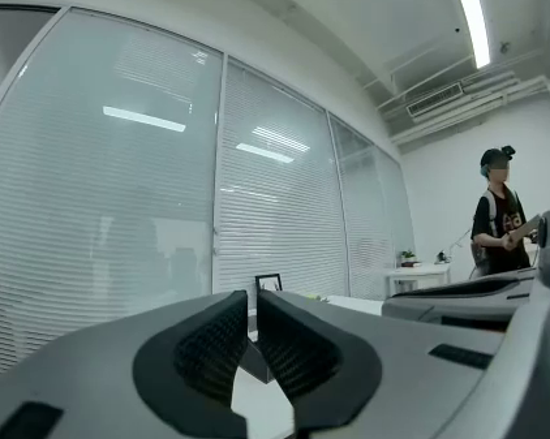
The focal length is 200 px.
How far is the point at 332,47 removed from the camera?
6.897 feet

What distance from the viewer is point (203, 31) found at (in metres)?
0.99

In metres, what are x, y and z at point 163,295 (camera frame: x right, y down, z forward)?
(-0.440, 0.320, 0.707)

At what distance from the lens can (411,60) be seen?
2.00 meters

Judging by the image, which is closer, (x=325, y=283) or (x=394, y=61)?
(x=325, y=283)

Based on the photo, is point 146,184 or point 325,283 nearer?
point 146,184

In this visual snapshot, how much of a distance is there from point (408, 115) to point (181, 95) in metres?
3.89

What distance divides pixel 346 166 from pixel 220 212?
1387 millimetres

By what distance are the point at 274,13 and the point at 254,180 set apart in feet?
7.48

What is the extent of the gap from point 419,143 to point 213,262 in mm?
3997

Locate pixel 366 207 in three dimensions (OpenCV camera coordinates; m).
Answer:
(0.937, -0.104, 1.945)

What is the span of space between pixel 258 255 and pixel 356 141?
1850mm

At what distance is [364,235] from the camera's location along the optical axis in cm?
182.0

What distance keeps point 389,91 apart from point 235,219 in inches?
141.12

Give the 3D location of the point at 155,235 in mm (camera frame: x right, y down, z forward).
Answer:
(-483, 75, 719)

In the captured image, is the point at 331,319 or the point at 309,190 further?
the point at 309,190

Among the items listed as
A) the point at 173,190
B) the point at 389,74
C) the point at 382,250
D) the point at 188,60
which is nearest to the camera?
the point at 173,190

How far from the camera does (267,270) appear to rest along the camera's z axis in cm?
105.4

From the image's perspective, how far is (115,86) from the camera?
2.048ft

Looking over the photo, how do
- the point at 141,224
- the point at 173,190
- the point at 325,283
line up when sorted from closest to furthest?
the point at 141,224 < the point at 173,190 < the point at 325,283

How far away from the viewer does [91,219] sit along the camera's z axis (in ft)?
1.84

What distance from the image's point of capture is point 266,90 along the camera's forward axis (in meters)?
1.30

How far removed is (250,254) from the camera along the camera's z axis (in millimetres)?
1001
